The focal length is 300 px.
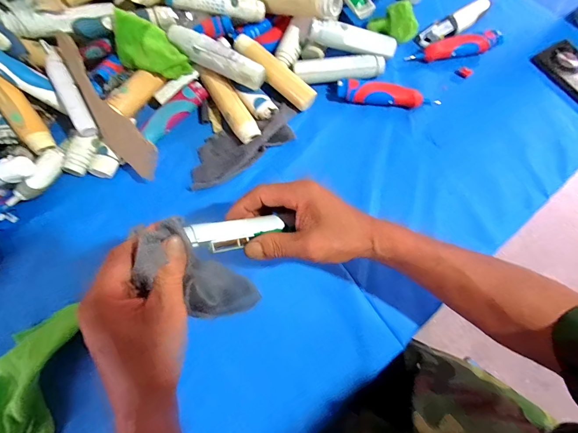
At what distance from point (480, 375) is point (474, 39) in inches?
20.09

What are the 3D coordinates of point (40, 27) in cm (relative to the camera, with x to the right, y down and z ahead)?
(-34.3, -26.1, 42.0)

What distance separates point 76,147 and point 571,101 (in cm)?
73.2

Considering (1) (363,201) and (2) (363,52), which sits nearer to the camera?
(1) (363,201)

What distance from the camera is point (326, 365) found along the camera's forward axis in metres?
0.370

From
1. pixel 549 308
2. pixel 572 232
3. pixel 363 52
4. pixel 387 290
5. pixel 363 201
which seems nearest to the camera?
pixel 549 308

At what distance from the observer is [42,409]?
0.336 m

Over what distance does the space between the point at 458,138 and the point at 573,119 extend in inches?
7.16

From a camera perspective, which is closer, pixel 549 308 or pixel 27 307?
pixel 549 308

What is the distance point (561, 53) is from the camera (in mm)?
481

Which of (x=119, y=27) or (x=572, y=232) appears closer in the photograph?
(x=119, y=27)

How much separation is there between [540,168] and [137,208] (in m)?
0.581

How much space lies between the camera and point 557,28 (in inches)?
20.59

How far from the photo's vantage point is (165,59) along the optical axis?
0.414 m

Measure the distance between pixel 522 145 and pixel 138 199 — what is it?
56.2 cm

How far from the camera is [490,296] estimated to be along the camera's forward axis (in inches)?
10.97

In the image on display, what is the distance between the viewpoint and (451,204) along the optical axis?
42.1 centimetres

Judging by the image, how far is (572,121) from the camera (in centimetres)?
45.9

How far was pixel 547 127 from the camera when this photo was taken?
45.4cm

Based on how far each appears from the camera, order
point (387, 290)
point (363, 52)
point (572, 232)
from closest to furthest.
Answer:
point (387, 290), point (363, 52), point (572, 232)

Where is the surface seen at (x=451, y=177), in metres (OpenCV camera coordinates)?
(0.234, -0.056, 0.438)

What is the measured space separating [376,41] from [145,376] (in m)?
0.519

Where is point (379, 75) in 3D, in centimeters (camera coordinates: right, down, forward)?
(14.1, -22.0, 47.5)
